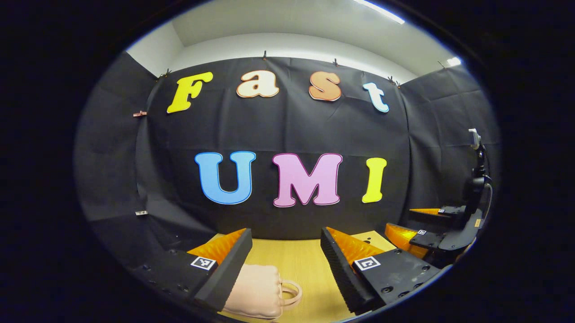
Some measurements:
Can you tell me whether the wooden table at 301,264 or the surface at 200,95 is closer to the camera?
The wooden table at 301,264.
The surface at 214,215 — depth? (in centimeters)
75.7 cm.
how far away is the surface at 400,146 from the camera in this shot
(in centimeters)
72.0 cm.
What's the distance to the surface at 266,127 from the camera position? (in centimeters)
70.2 cm.
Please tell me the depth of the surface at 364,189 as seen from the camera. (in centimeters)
72.7 cm.
